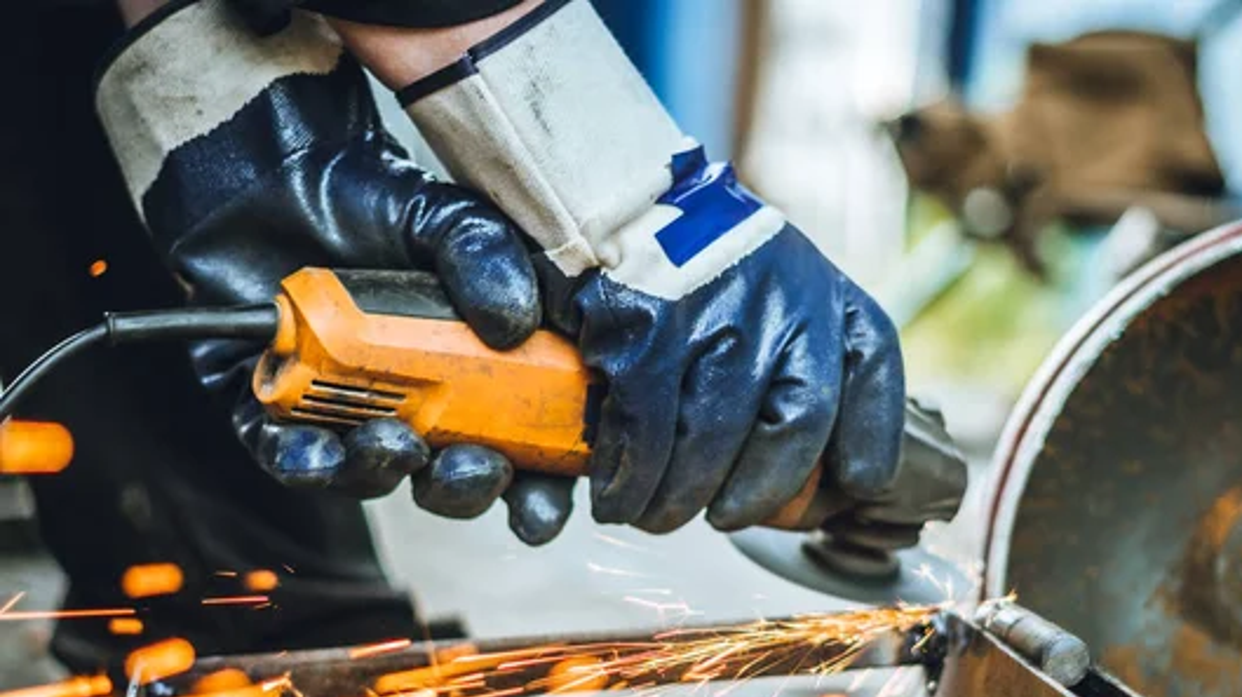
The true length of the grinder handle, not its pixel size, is 0.240 m.
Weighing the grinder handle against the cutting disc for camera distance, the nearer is the grinder handle.
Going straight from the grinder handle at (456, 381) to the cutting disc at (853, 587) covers 0.253 m.
